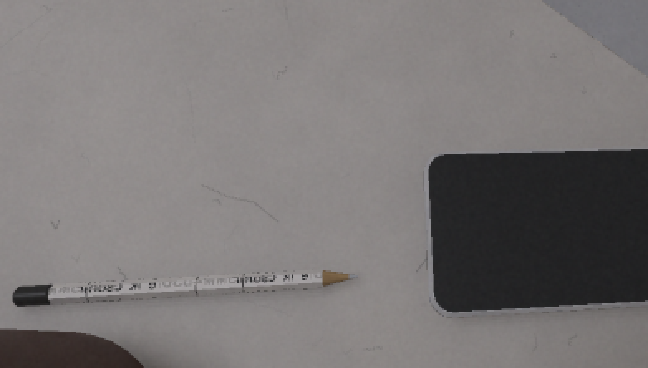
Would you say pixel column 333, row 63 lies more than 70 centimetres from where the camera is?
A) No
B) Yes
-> A
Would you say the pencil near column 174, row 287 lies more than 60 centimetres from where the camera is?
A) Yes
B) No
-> B
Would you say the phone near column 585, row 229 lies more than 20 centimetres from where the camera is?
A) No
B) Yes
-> B
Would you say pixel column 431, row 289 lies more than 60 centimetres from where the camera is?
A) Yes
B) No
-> B
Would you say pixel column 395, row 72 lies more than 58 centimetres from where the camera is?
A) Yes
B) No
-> B
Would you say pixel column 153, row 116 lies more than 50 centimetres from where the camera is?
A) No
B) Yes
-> A
